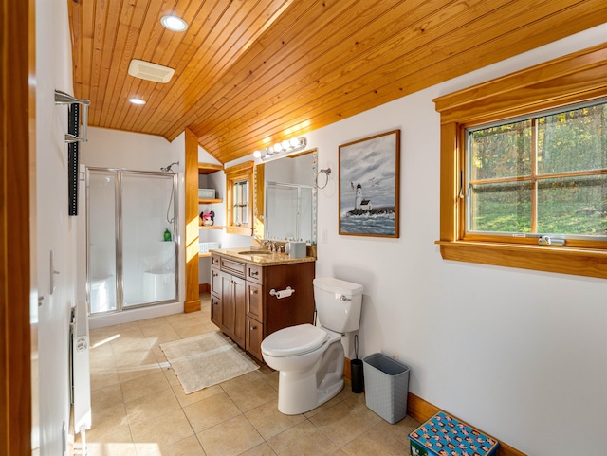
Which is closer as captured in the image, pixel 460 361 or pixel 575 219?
pixel 575 219

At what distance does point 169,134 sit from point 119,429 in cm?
353

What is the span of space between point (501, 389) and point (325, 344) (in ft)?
3.41

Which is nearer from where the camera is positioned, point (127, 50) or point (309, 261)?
point (127, 50)

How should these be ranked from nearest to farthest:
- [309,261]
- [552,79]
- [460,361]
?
[552,79]
[460,361]
[309,261]

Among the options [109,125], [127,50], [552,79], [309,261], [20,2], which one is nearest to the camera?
[20,2]

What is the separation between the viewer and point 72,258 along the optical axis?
212cm

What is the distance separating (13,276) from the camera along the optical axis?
0.37m

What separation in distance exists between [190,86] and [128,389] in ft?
8.21

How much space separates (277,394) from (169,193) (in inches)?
121

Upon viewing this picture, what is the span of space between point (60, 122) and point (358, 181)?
1.82 m

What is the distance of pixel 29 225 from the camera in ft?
1.27

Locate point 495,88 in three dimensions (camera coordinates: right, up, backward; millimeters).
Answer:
(990, 718, -1570)

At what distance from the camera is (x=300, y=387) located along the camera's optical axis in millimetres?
2039

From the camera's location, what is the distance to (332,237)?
8.71 ft

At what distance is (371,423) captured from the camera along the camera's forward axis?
76.5 inches

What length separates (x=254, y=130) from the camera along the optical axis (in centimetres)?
322

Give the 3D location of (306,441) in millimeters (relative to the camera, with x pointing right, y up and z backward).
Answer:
(19, -1253, -1789)

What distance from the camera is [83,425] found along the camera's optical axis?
5.78 feet

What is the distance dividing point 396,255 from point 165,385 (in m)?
2.03

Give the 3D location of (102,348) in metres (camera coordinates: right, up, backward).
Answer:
(-1.98, -1.19, -3.01)

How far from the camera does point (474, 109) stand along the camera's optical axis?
1664mm
